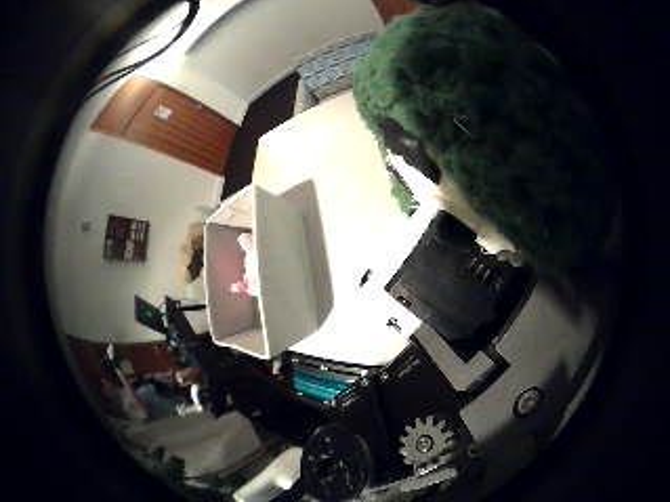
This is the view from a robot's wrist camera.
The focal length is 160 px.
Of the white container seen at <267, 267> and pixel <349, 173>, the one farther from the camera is pixel <349, 173>.
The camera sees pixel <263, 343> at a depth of 284 millimeters.
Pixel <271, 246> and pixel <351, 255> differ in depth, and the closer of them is pixel <271, 246>.
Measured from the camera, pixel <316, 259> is 386 millimeters away.
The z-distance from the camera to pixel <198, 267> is 783 millimeters.
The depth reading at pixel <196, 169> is 1837 millimeters.
